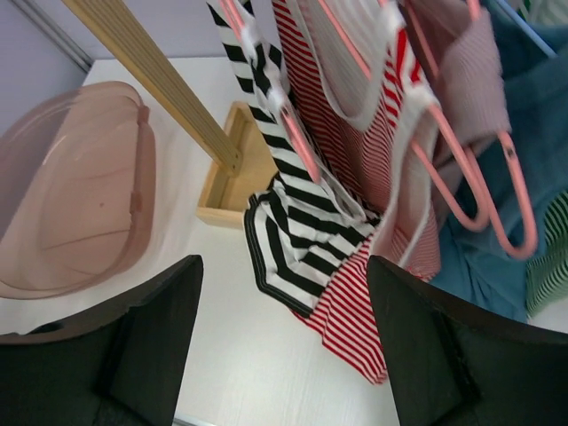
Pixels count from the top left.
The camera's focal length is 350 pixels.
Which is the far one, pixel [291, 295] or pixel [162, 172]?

Pixel [162, 172]

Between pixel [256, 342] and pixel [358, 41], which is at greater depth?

Pixel [256, 342]

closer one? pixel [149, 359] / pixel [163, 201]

Pixel [149, 359]

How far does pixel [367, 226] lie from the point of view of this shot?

Approx. 483 mm

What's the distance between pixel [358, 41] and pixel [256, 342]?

Approx. 446 mm

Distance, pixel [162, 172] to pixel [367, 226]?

Approx. 439 mm

